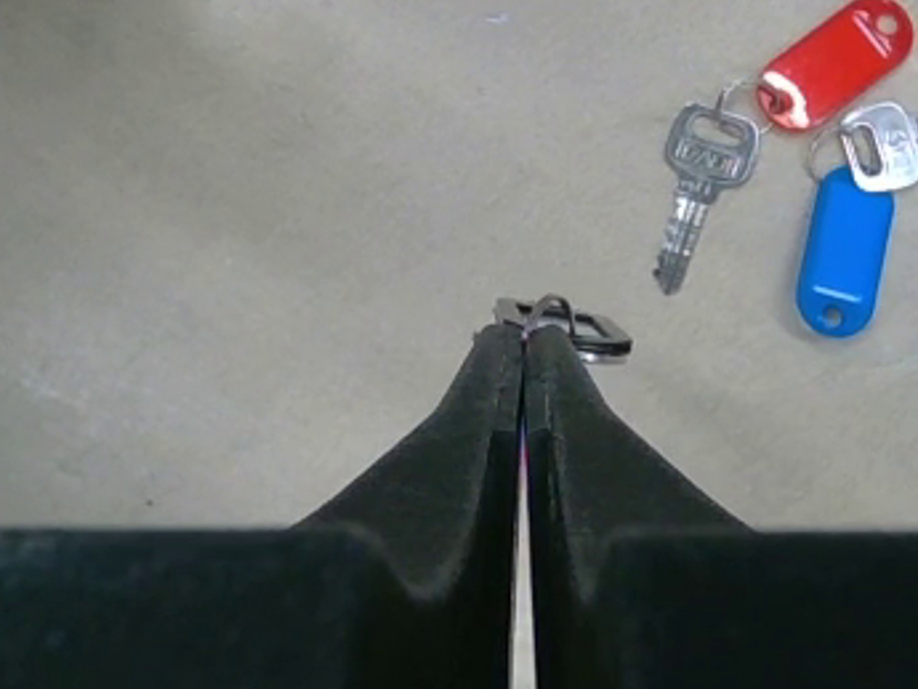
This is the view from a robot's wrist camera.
Question: width of the red tag, in millimetres? Just the number.
Answer: 21

Question: What depth does the camera see the grey key at pixel 711,144 at, in millimetres? Just the number.
Answer: 290

Question: What is the longest dimension of the red tag, in millimetres? Just the number.
Answer: 49

Question: Along whichever side is longest, how long is the blue clip at pixel 842,270, in millimetres? Just the number.
Answer: 42

